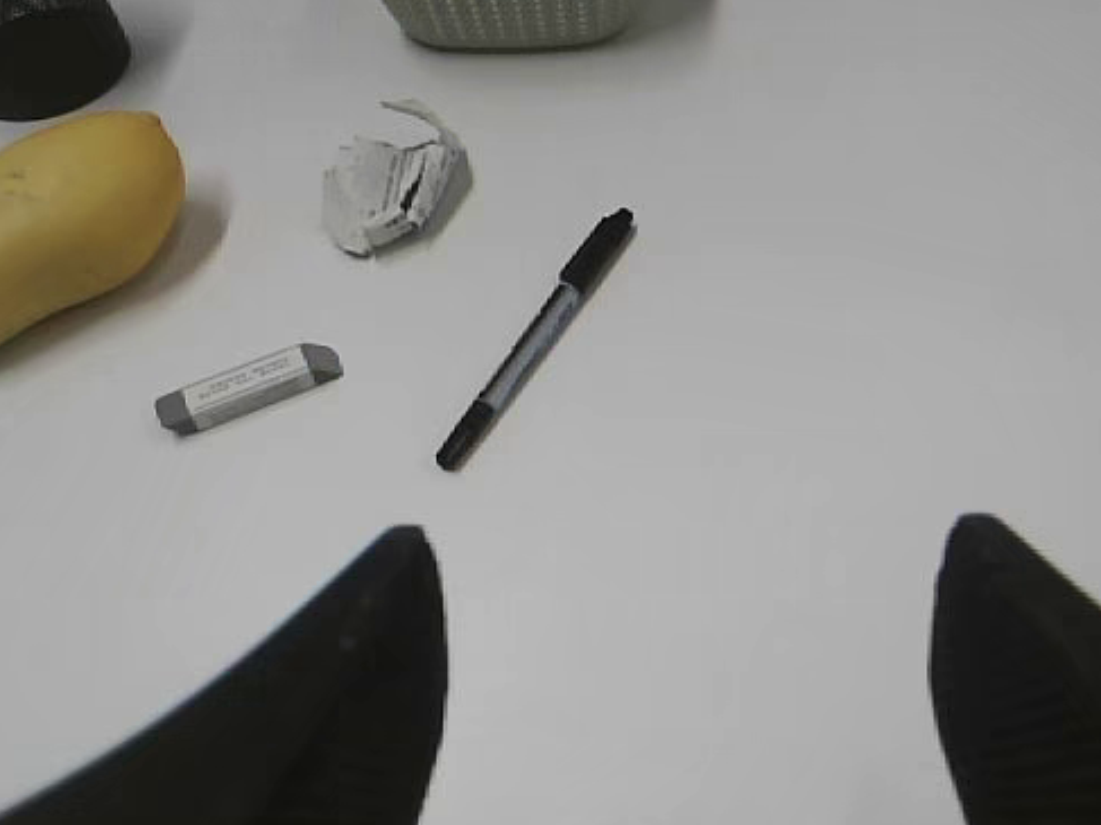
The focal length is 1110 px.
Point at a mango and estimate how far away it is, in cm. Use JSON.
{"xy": [80, 202], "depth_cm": 41.8}
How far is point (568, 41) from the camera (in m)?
0.54
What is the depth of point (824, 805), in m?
0.32
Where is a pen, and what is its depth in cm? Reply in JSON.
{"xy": [602, 247], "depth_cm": 45.0}
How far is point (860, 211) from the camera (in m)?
0.47
